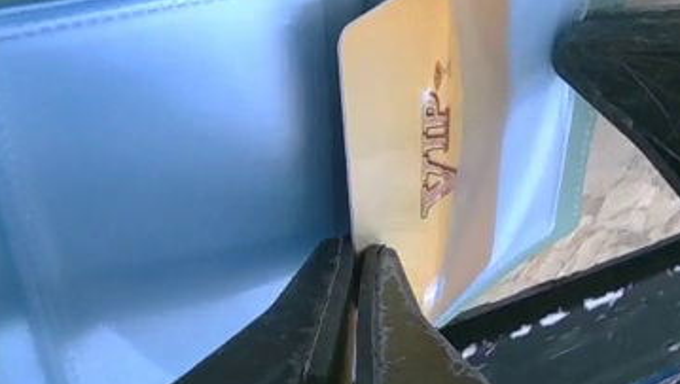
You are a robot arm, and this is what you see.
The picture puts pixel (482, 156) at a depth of 18.2 cm.
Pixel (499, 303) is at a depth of 24.1 cm.
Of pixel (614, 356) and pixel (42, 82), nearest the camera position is pixel (42, 82).
